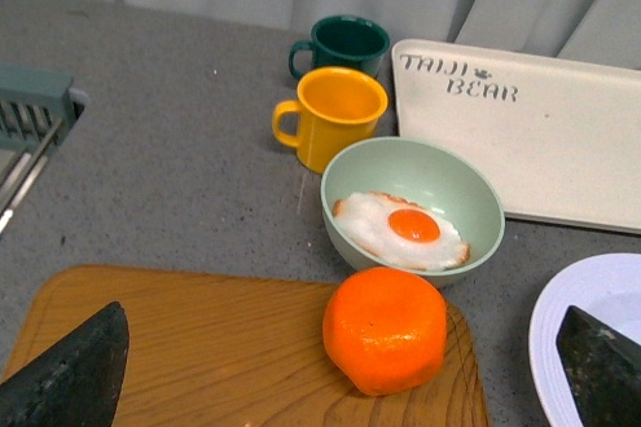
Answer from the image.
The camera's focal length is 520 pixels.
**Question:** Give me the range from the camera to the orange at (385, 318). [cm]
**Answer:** I'd estimate 28.9 cm.

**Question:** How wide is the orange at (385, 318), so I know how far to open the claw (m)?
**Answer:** It's about 0.069 m across.

